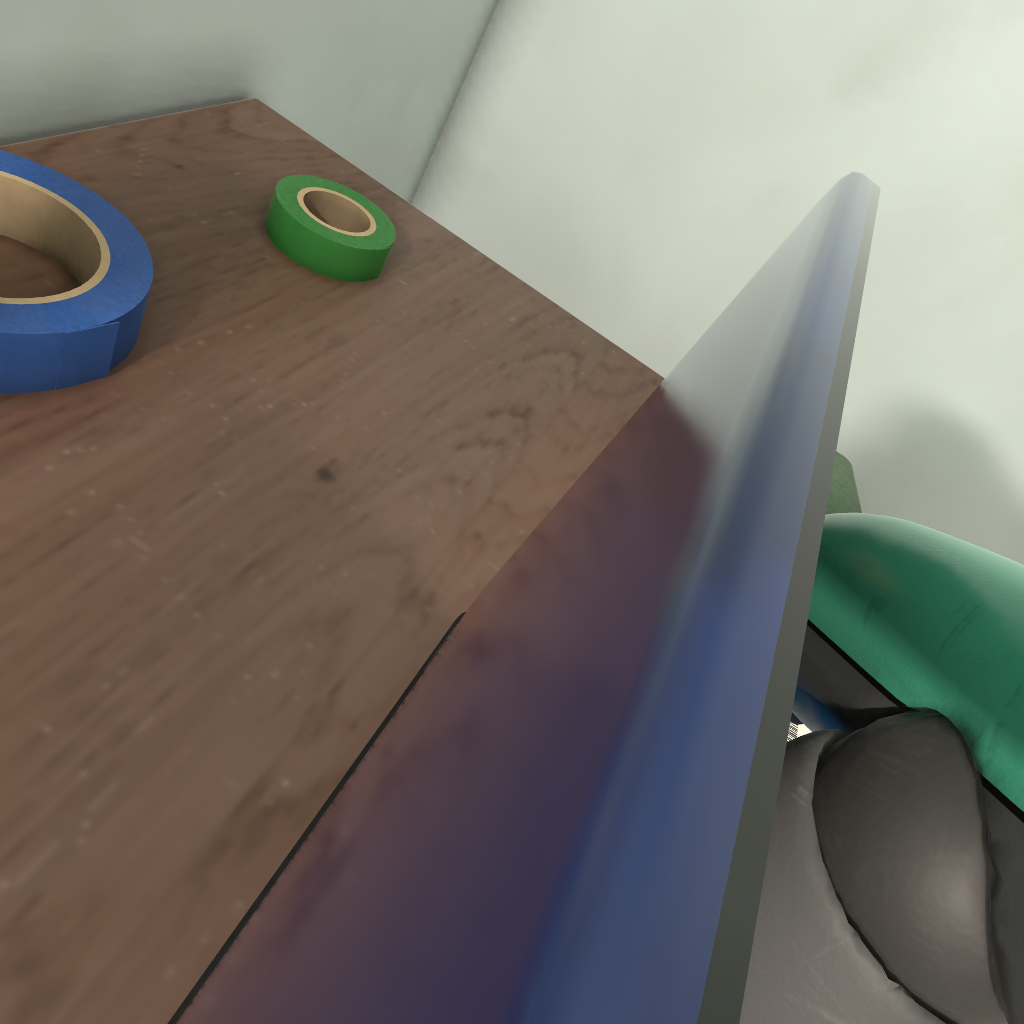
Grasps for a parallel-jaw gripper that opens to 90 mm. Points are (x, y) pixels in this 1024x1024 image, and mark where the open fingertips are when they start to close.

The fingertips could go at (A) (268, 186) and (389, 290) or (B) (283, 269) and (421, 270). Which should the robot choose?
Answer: A

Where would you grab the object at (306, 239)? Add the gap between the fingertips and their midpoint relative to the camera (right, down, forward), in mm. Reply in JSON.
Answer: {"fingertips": [[246, 200], [403, 270]], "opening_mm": 83, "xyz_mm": [-94, -139, 454]}

